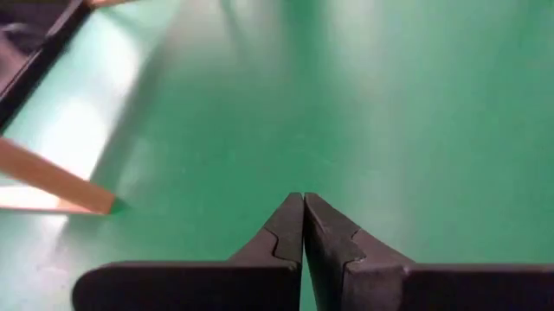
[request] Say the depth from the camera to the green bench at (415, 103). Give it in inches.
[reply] The camera is 8.2 inches from the green bench at (415, 103).
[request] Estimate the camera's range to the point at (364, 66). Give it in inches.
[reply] Looks like 9.5 inches.
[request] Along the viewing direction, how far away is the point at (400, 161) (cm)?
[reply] The camera is 18.8 centimeters from the point at (400, 161).
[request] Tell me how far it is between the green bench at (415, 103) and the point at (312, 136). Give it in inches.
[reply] Straight line: 3.2 inches.
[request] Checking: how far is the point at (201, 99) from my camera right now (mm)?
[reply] 284 millimeters.
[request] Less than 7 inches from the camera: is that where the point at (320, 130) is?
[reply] no
